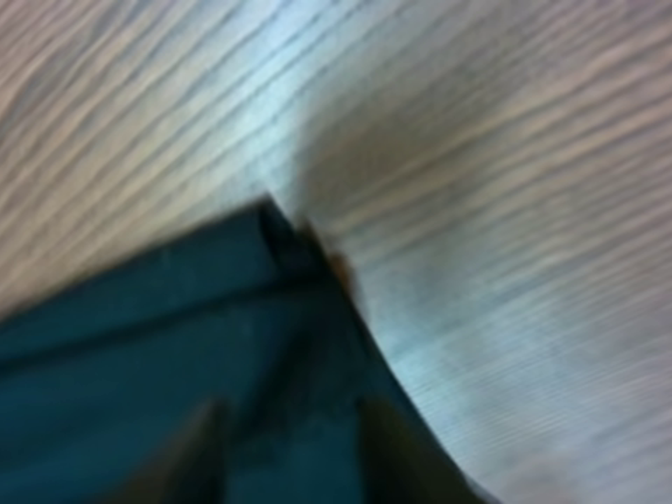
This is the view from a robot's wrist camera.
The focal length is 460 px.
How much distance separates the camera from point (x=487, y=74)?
7.1 in
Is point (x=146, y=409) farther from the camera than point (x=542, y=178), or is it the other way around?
Point (x=146, y=409)
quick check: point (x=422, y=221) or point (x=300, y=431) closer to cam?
Point (x=422, y=221)
